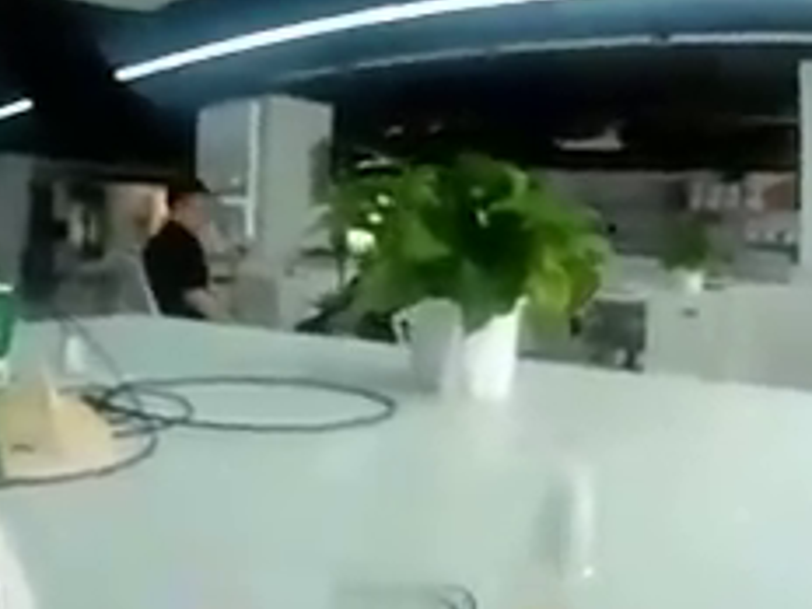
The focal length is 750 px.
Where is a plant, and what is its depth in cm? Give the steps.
Pixel: (467, 229)
Opposite edges: (360, 254), (596, 226)
Apparent size = sqrt((596 - 360)**2 + (254 - 226)**2) = 238 px
True size ~ 30.2 cm
Distance from the camera = focal length * true size / apparent size = 750 * 30.2 / 238 = 95.2 cm
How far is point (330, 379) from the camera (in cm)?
109.7
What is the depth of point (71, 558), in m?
0.419
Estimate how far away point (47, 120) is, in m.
5.122
